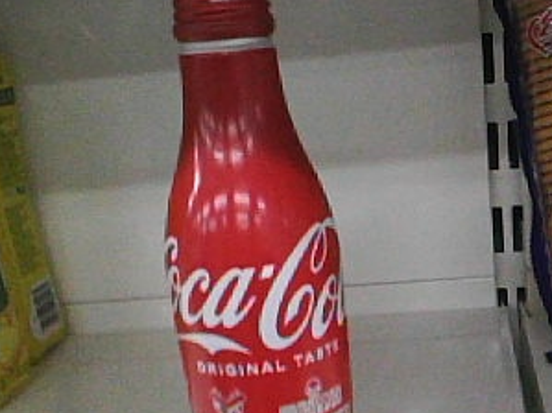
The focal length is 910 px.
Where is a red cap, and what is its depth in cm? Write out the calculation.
Position in the image: (216, 4)
Edges: (174, 9), (267, 1)
Size in the image = sqrt((267 - 174)^2 + (9 - 1)^2) = 93 px
True size ≈ 2.5 cm
Depth = focal length * true size / size in the image = 910 * 2.5 / 93 = 24.5 cm
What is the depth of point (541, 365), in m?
0.445
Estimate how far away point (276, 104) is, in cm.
25.7
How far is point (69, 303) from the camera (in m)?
0.554
